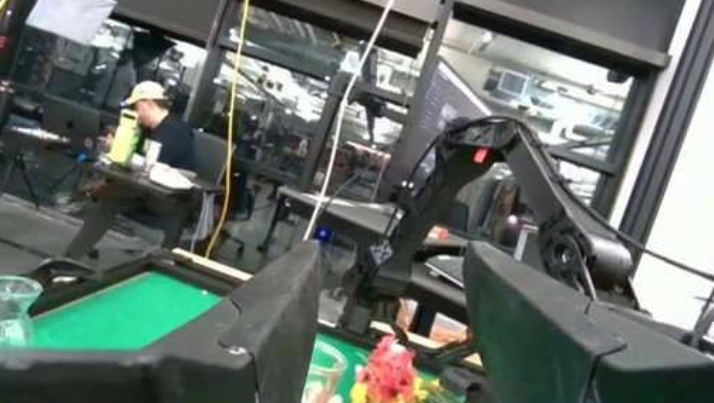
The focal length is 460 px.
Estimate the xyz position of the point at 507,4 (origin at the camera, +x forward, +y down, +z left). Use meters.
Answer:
(3.334, -1.441, -1.101)

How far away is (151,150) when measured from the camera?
227.0 cm

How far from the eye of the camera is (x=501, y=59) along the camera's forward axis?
11.871ft

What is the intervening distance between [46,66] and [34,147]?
1.758 meters

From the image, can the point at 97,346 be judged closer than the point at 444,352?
Yes

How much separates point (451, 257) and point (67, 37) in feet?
10.341

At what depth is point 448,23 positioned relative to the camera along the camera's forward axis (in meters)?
3.435

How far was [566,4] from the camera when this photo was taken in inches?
132.31

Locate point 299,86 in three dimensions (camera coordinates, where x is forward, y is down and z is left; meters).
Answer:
(3.524, -0.890, 0.445)

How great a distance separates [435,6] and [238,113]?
5.532ft

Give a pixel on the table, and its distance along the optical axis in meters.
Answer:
(135,177), 2.048 meters

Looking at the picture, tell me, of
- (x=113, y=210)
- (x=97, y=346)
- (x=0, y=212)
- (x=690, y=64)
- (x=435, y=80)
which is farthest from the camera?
(x=0, y=212)

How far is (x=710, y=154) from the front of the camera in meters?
3.388

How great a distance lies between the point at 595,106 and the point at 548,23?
774mm

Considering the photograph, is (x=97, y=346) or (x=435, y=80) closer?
(x=97, y=346)

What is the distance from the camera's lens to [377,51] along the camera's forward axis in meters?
3.546

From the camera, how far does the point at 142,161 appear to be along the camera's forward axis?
2267mm

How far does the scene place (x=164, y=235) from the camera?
219.2 centimetres
